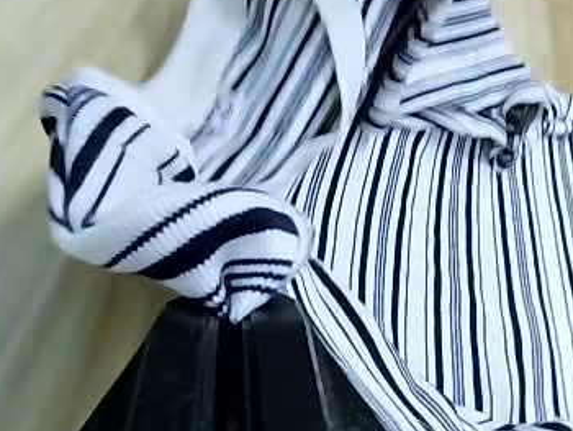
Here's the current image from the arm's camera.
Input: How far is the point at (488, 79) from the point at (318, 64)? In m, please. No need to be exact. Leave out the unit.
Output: 0.11
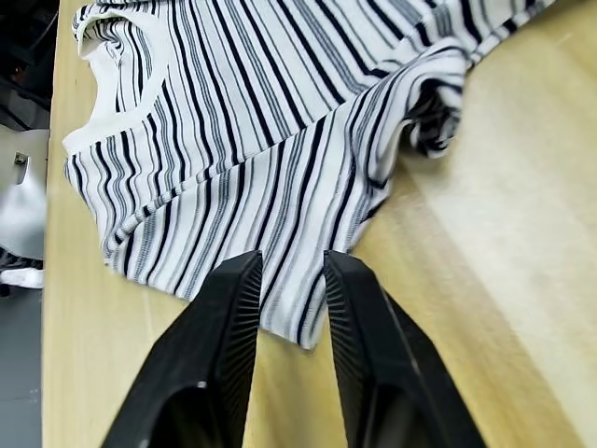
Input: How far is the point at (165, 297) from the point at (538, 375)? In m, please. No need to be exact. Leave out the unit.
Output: 0.15
